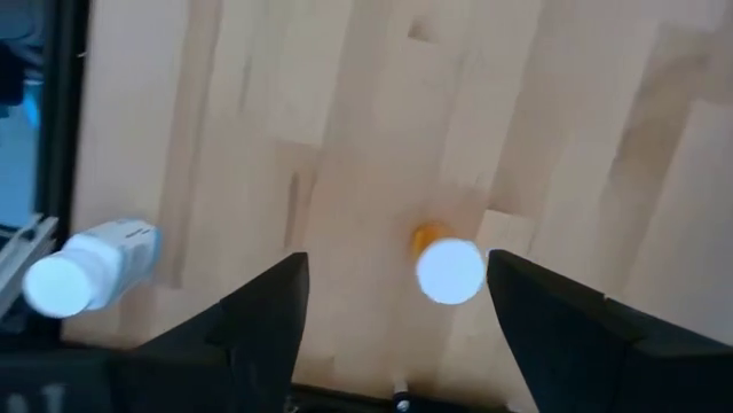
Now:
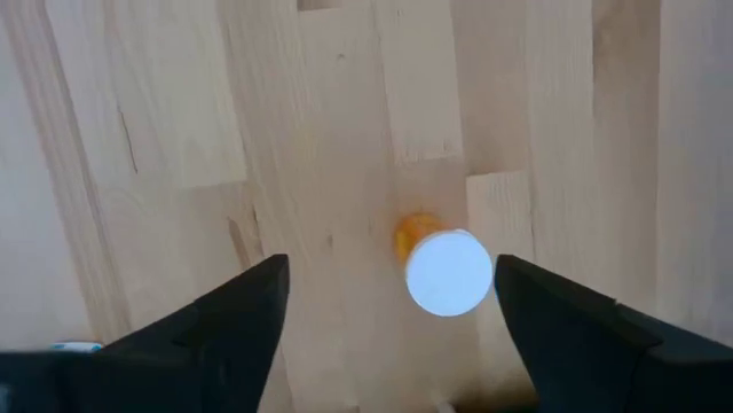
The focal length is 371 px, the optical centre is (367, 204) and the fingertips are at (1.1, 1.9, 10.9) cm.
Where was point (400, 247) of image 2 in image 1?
[417, 241]
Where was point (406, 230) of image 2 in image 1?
[426, 230]
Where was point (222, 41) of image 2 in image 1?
[344, 39]
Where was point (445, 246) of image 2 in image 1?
[454, 250]
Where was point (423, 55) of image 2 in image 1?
[487, 106]
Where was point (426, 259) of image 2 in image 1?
[437, 255]
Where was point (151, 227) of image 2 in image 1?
[234, 156]
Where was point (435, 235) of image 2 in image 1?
[450, 239]
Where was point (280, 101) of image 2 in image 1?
[367, 99]
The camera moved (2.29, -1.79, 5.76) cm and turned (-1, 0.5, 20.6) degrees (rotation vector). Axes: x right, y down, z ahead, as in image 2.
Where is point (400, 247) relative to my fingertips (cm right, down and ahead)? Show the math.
In image 1: (417, 241)
Lens distortion: small
Corrected for the turn = (417, 241) rotated by (1, -0.5, -20.6) degrees = (422, 215)
Shift in y = 215 - 247 = -32 px
Pixels from centre = 215 - 204 = 11 px
Depth = (focal length * move down - pixels from centre * move ahead) / shift = (371 * (-1.79) - 11 * 5.76) / (-32) = (-664.09 - 63.36) / (-32) = -727.45 / (-32) = 22.7 cm
Right of the camera = (x - centre x) * depth / focal length = (400 - 367) * 22.7 / 371 = 2.0 cm
Down from the camera = (y - centre y) * depth / focal length = (247 - 204) * 22.7 / 371 = 2.6 cm
From the fingertips = (right, down, depth) - fingertips = (2.0, 2.6, 22.7) - (1.1, 1.9, 10.9) = (0.9, 0.7, 11.8) cm
Between the fingers? no
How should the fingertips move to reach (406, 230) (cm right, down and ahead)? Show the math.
In image 1: (426, 230)
Lens distortion: small
Corrected for the turn = (426, 230) rotated by (1, -0.5, -20.6) degrees = (427, 202)
Shift in y = 202 - 230 = -28 px
Pixels from centre = 202 - 204 = -2 px
Depth = (focal length * move down - pixels from centre * move ahead) / shift = (371 * (-1.79) - (-2) * 5.76) / (-28) = (-664.09 - (-11.52)) / (-28) = -652.57 / (-28) = 23.3 cm
Right of the camera = (x - centre x) * depth / focal length = (406 - 367) * 23.3 / 371 = 2.4 cm
Down from the camera = (y - centre y) * depth / focal length = (230 - 204) * 23.3 / 371 = 1.6 cm
From the fingertips = (right, down, depth) - fingertips = (2.4, 1.6, 23.3) - (1.1, 1.9, 10.9) = (1.3, -0.3, 12.4) cm
Between the fingers? no
